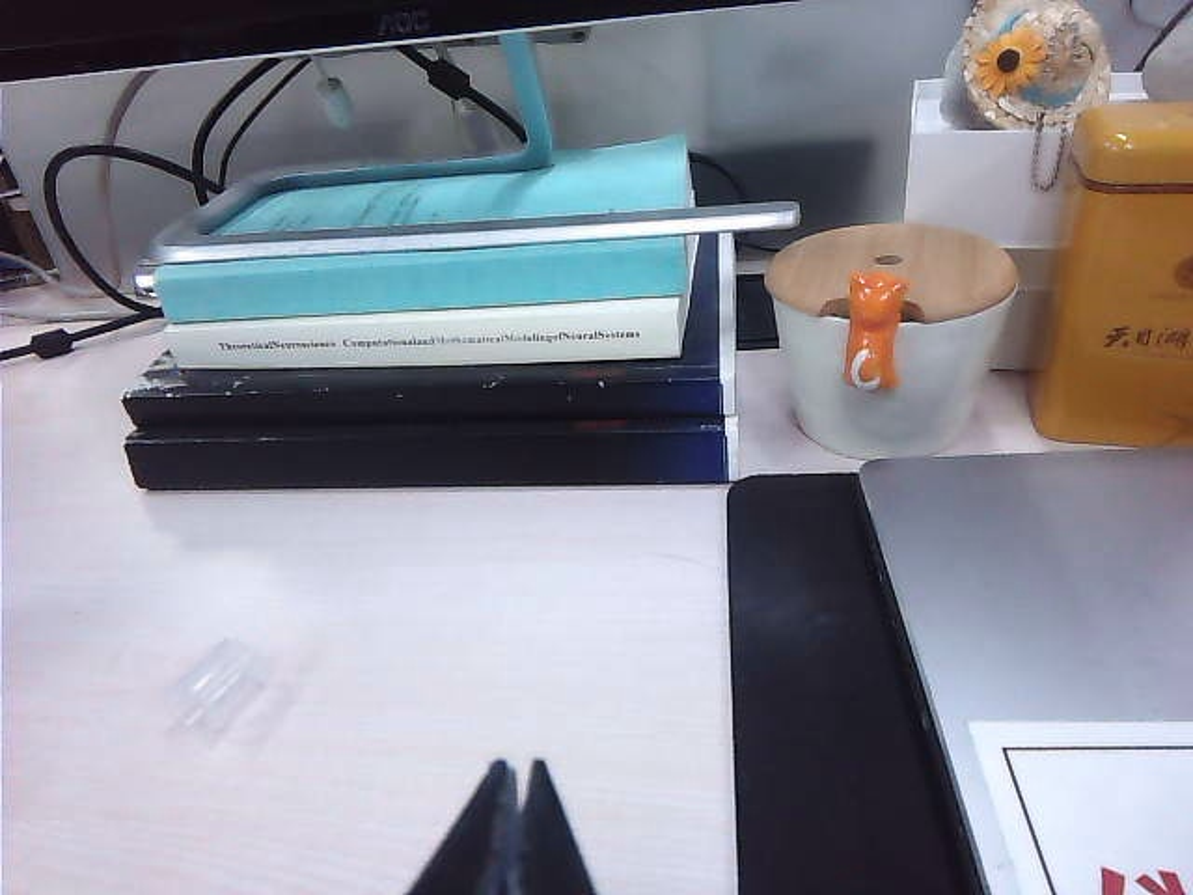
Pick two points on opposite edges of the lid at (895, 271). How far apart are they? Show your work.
Actual size ≈ 10.2 cm
Opposite edges: (773, 263), (1016, 279)
Apparent size = √((1016 − 773)² + (279 − 263)²) = 244 px
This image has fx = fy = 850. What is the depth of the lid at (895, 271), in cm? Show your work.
Depth = focal length × actual size / apparent size = 850 × 10.2 / 244 = 35.5 cm
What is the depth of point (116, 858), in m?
0.252
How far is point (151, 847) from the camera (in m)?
0.254
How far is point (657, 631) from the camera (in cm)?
31.1
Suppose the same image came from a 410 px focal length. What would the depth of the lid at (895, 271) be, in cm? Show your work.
Depth = focal length × actual size / apparent size = 410 × 10.2 / 244 = 17.1 cm
